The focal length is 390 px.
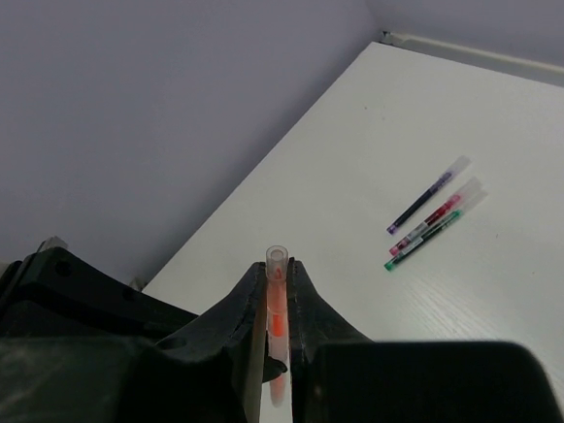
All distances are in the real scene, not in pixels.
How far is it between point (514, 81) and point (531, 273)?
0.280 metres

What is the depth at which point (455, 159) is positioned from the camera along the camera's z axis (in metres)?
0.508

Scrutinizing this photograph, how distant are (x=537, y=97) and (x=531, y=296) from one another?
26.8 centimetres

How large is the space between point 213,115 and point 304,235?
0.294 meters

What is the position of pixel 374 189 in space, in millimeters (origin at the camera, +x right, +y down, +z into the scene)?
(136, -32, 565)

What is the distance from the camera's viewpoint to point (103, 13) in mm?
572

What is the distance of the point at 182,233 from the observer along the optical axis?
0.820 metres

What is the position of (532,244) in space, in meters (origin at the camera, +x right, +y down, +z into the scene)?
(0.268, 0.036, 0.398)

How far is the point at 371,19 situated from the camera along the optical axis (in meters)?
0.756

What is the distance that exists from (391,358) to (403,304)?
0.449 m

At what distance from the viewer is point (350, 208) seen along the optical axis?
573 mm

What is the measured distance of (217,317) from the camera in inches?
3.55

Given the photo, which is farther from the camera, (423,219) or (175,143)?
(175,143)

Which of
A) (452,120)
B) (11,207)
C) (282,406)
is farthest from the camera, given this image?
(11,207)

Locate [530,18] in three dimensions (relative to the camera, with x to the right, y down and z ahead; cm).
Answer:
(31.3, -24.3, 47.5)

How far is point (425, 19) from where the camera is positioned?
0.640 m

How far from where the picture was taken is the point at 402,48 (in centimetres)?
70.9

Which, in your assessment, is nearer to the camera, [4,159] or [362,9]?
[4,159]

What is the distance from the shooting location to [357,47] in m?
0.774

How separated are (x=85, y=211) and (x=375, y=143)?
0.528 m

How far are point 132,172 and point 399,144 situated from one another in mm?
471

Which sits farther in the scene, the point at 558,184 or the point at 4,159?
the point at 4,159

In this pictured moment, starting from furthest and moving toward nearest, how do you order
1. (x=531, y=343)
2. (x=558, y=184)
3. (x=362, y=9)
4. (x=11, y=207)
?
(x=362, y=9)
(x=11, y=207)
(x=558, y=184)
(x=531, y=343)
